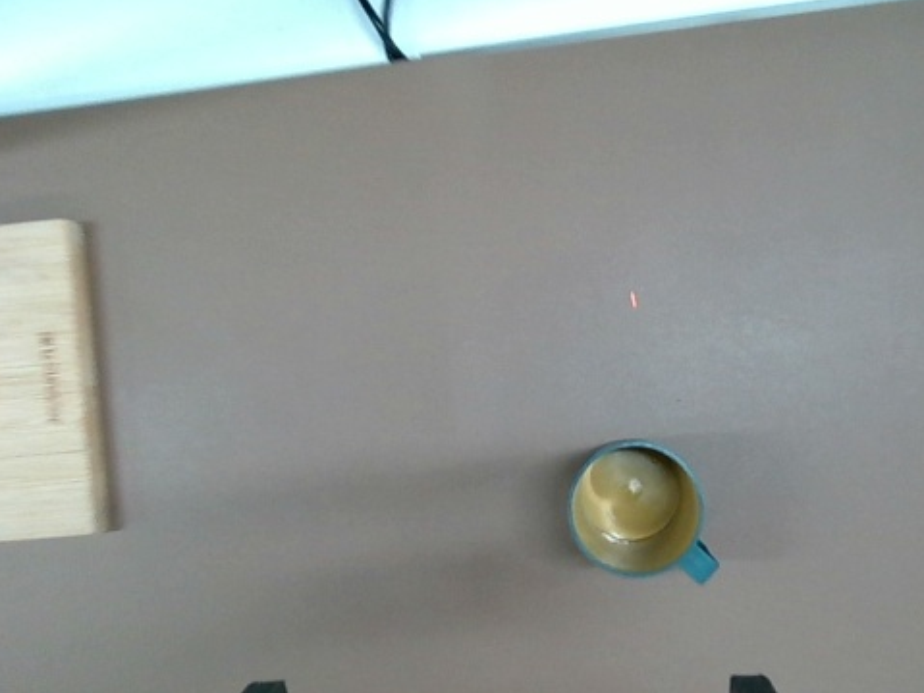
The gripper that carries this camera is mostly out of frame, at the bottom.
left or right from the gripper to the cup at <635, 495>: right
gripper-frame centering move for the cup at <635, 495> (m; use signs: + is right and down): 0.07, 0.04
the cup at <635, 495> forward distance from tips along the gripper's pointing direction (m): 0.37
